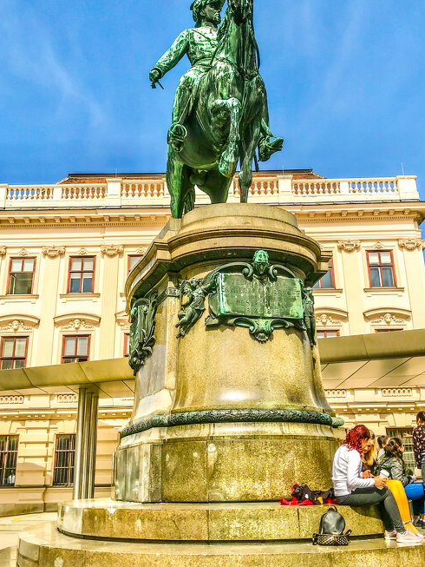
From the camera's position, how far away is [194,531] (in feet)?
15.3

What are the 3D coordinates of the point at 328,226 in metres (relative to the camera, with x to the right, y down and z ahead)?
(5.78, -2.86, 31.46)

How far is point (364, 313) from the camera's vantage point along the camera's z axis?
29.9 meters

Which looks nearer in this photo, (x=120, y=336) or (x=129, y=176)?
(x=120, y=336)

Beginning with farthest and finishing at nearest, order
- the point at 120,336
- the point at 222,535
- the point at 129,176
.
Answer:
the point at 129,176 > the point at 120,336 > the point at 222,535

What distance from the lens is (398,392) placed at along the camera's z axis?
28.1 metres

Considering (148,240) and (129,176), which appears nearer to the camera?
(148,240)

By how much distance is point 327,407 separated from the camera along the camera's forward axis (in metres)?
6.29

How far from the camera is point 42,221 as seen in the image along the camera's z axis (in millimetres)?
31306

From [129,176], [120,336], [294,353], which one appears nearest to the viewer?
[294,353]

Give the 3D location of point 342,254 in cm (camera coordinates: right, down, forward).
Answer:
(639, -142, 3109)

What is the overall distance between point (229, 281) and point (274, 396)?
1167 mm

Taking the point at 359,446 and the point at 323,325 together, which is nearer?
the point at 359,446

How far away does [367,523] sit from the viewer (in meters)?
4.85

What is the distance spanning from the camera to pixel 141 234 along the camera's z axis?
31.3m

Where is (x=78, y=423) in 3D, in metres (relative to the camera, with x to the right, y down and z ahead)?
(-4.24, 4.41, 20.14)

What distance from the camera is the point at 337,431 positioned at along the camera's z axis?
20.2ft

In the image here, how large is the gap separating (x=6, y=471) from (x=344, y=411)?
15062mm

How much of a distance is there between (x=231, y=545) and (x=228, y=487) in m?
0.71

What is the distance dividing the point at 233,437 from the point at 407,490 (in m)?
2.42

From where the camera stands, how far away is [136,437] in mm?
6183

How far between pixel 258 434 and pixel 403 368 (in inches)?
477

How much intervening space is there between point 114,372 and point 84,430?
3990 mm
